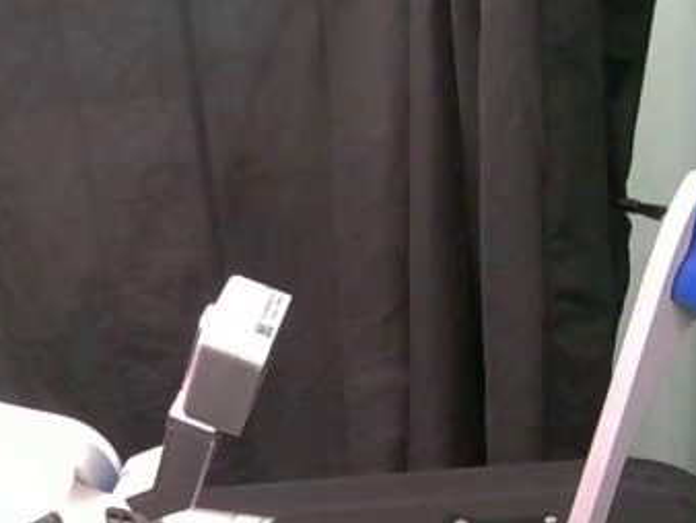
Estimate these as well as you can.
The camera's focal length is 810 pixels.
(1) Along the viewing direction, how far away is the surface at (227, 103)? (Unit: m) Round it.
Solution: The depth is 1.15 metres.
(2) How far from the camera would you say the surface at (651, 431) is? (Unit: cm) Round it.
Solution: 136 centimetres from the camera.
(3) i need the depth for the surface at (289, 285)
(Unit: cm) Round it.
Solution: About 119 centimetres.
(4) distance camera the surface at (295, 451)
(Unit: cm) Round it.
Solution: 123 centimetres.
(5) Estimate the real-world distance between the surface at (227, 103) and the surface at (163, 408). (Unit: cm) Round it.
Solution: Estimated: 47 centimetres.
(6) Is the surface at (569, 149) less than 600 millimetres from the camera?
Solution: No.
